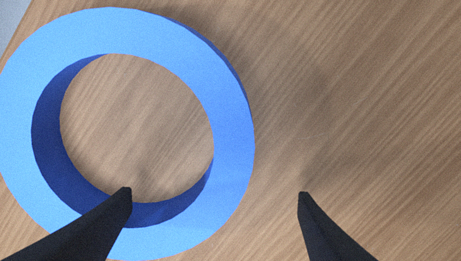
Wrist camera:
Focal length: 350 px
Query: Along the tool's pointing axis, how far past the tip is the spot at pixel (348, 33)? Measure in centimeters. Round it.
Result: ~1 cm
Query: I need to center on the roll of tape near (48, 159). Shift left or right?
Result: Left
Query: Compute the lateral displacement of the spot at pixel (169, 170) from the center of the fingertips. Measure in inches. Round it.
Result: 1 in left
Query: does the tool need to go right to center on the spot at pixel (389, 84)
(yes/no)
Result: Yes
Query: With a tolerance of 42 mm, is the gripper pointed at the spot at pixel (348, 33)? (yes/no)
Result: No
